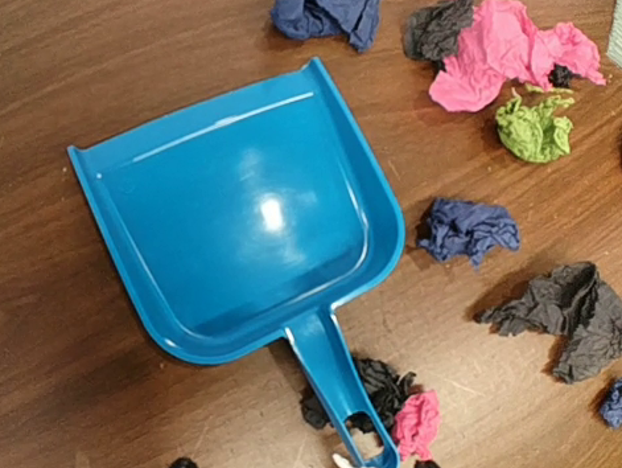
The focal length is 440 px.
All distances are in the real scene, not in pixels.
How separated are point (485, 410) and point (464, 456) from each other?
2.6cm

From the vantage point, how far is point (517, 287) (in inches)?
8.73

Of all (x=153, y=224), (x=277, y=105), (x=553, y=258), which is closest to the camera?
(x=153, y=224)

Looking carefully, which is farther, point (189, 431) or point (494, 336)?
point (494, 336)

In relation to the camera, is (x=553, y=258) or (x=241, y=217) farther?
(x=553, y=258)

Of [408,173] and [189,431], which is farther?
[408,173]

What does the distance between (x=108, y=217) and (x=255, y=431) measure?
112 mm

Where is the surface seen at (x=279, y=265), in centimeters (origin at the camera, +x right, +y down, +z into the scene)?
(-1.4, 1.4, 19.4)

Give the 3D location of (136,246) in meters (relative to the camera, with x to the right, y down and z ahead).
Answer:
(-0.075, 0.005, 0.181)

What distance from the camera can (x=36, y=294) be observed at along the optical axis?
170mm

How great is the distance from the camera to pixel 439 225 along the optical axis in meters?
0.200

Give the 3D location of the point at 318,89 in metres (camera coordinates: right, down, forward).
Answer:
(0.004, -0.071, 0.210)

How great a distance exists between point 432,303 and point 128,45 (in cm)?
19.9

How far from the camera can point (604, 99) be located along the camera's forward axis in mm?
268

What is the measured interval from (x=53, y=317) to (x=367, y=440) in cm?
15.3

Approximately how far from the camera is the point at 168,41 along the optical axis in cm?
20.4

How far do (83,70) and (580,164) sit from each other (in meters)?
0.294

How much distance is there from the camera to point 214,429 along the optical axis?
17.7cm

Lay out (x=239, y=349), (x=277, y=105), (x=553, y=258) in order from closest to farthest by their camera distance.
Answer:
(x=239, y=349)
(x=277, y=105)
(x=553, y=258)

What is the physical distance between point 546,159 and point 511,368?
0.390 ft

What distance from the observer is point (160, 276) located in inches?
7.13

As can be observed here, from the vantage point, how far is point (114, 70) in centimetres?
19.5

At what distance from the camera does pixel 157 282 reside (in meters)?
0.180
